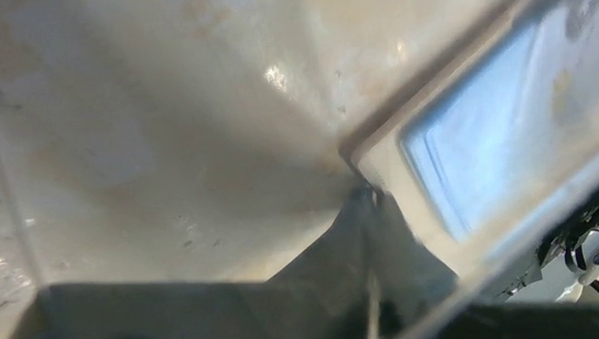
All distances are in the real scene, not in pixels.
[INFO] pixel (x=28, y=234) to pixel (x=192, y=107) dist: 3.6 centimeters.
[INFO] pixel (x=140, y=13) distance from viewpoint: 7.4 centimeters.
[INFO] depth of pixel (x=413, y=293): 7.6 centimeters.
[INFO] pixel (x=557, y=2) / pixel (x=140, y=13) distance: 11.9 centimeters.
[INFO] depth at pixel (x=475, y=24): 12.3 centimeters.
[INFO] camera range to pixel (x=557, y=2): 13.1 centimeters.
[INFO] distance from camera to pixel (x=192, y=107): 9.1 centimeters.
